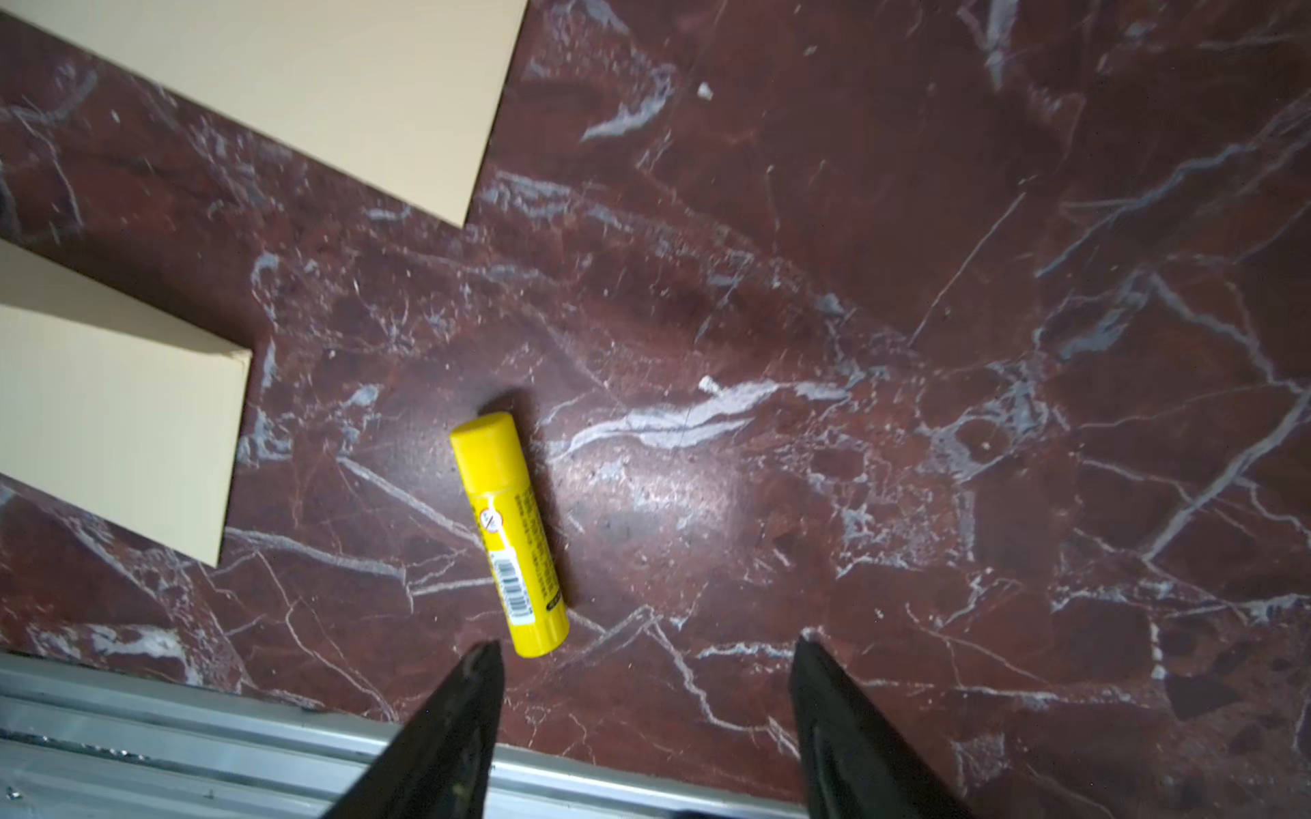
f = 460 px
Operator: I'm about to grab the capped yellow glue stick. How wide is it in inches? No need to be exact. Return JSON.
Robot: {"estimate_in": 1}
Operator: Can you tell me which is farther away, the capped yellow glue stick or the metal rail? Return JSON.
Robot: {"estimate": "metal rail"}
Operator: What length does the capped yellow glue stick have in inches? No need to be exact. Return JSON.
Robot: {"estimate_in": 4}
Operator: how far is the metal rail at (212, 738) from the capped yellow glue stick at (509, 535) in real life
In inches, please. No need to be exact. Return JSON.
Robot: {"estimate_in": 9}
